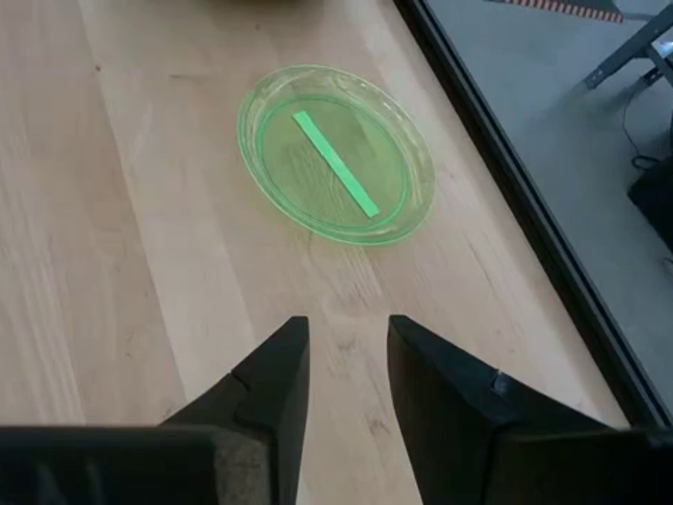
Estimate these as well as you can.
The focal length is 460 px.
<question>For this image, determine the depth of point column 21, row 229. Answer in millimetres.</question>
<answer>about 227 millimetres</answer>
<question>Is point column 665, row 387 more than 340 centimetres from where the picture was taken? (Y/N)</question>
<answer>N</answer>
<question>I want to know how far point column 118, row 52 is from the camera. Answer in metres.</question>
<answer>about 0.302 metres</answer>
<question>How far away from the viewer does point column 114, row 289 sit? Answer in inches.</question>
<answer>about 9.2 inches</answer>
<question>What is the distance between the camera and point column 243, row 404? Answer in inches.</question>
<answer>about 2.5 inches</answer>
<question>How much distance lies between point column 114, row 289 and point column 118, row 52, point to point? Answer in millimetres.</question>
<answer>about 175 millimetres</answer>
